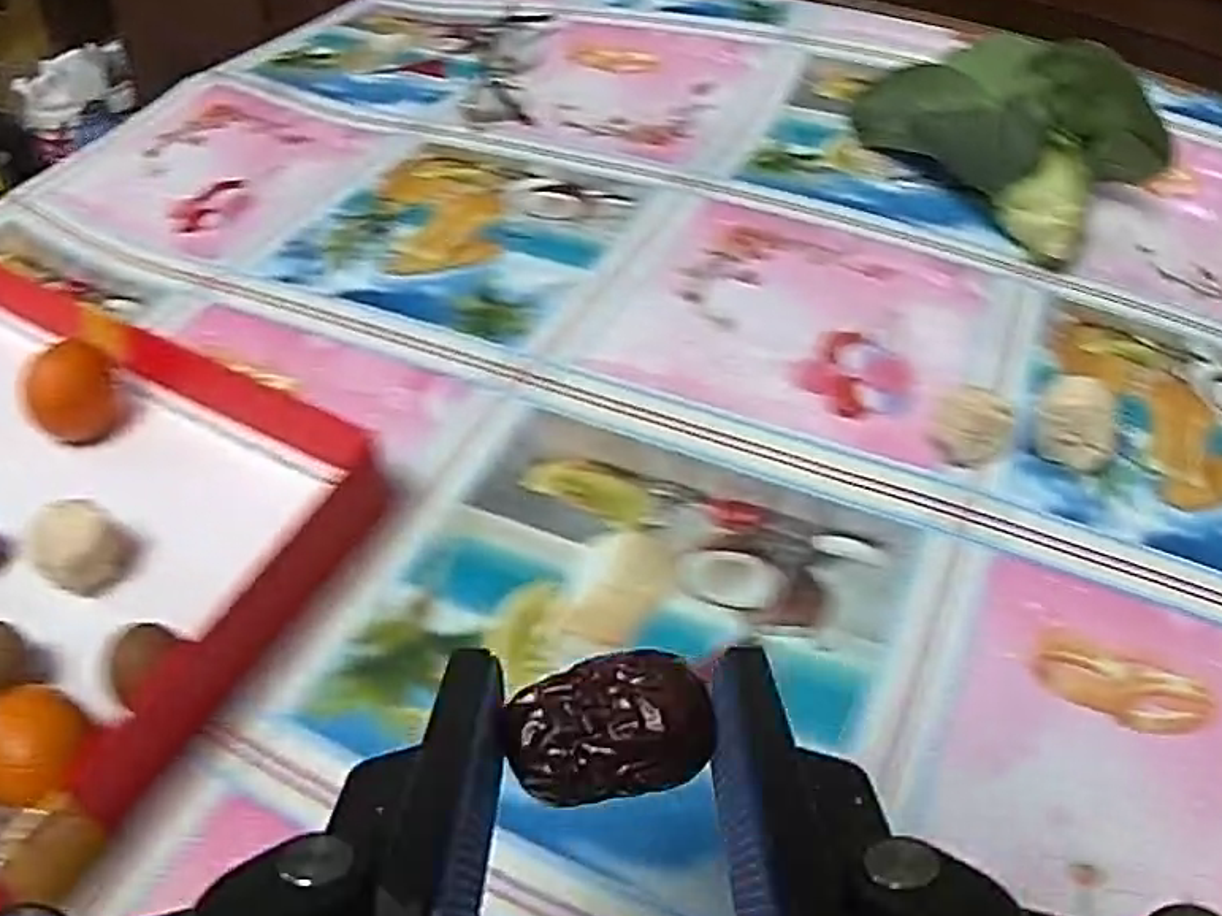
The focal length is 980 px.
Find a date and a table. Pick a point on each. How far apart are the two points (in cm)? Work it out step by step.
Date: pixel (607, 750), depth ≈ 10.9 cm
Table: pixel (1135, 755), depth ≈ 19.6 cm
Gap in the image plane ≈ 13.1 cm
Depth gap = 19.6 - 10.9 = 8.7 cm
Total distance = √(gap in the image plane² + depth gap²) = √(13.1² + 8.7²) = 15.7 cm
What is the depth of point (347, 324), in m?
0.322
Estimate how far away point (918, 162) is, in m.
0.410
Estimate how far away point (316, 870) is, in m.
0.073
